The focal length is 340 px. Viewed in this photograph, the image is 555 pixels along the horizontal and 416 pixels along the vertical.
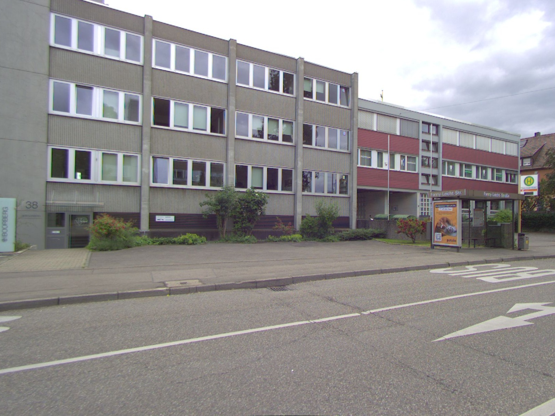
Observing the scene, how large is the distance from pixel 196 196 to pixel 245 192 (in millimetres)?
3172

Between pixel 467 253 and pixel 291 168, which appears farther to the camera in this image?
pixel 291 168

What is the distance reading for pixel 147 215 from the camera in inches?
767

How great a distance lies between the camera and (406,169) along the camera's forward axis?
30.0 meters

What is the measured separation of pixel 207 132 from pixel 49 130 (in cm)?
793

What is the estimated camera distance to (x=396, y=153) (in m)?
29.5

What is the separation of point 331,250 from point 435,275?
15.3 ft

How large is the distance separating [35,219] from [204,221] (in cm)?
826

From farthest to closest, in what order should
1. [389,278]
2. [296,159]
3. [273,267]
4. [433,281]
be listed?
[296,159]
[273,267]
[389,278]
[433,281]

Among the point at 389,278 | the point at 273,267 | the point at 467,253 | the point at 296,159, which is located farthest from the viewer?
the point at 296,159

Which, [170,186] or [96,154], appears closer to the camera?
[96,154]

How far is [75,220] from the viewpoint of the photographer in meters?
22.2

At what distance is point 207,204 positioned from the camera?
21055 millimetres

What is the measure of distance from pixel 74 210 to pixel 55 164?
13.1ft

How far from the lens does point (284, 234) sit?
810 inches

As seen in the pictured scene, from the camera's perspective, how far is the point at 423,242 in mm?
17269

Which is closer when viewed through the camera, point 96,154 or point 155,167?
point 96,154

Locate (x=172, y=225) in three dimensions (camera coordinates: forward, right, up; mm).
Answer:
(20135, -6091, -957)

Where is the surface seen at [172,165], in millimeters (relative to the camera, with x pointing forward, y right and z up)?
(24824, -7477, 2916)

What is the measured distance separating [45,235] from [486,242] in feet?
71.8

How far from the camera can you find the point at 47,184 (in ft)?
57.3

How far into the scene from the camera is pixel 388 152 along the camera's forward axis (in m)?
29.4

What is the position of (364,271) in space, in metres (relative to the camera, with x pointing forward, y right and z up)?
(9.81, 2.52, -1.78)
